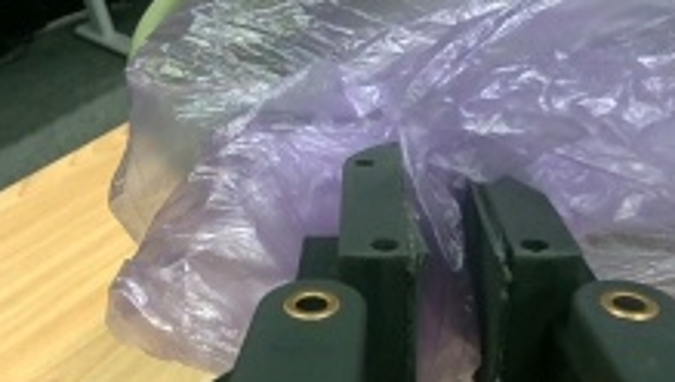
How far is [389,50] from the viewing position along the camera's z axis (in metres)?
0.135

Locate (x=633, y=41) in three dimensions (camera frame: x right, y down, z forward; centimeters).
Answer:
(5.5, -2.8, 12.2)

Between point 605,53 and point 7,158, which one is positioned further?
point 7,158

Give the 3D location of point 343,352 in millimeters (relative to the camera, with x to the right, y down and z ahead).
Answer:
(1, 16, 66)

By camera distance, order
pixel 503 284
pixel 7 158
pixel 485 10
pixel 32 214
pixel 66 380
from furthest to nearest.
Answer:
1. pixel 7 158
2. pixel 32 214
3. pixel 66 380
4. pixel 485 10
5. pixel 503 284

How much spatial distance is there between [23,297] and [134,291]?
0.307 m

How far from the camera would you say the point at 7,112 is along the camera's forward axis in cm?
184.2

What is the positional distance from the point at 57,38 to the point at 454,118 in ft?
7.476

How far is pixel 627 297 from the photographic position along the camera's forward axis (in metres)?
0.074

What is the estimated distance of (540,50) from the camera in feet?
0.393

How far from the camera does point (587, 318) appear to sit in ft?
0.234

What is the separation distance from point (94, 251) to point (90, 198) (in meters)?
0.057

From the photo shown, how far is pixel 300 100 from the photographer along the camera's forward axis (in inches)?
5.34

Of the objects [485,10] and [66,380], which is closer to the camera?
[485,10]

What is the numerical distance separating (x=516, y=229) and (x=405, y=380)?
0.95 inches

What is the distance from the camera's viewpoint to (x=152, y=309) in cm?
12.8

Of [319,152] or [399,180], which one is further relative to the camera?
[319,152]

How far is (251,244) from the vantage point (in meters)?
0.124

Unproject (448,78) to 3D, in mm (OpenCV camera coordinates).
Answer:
(20, -20, 119)

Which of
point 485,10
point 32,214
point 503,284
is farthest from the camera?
point 32,214

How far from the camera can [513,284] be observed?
8.1 centimetres

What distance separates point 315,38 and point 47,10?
7.447ft
